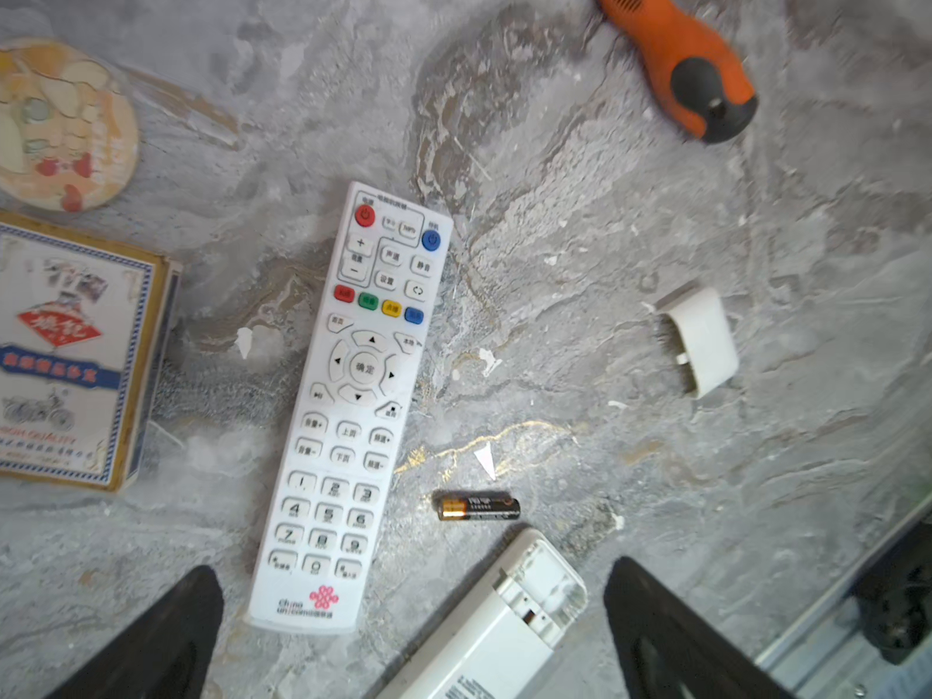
gripper approach distance the white keypad-up remote control at 348,410 ... 8.3 cm.
Wrist camera up/down from the tool axis toward the blue-and-white card box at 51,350 ... Up.
offset from gripper axis to the white face-down remote control at 506,617 ... 5.0 cm right; 11.0 cm down.
lateral correction for the small white plastic battery cover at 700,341 ... Right.
tool tip to the small white plastic battery cover along axis ... 13.9 cm.
the blue-and-white card box horizontal side vs hand ... Left.
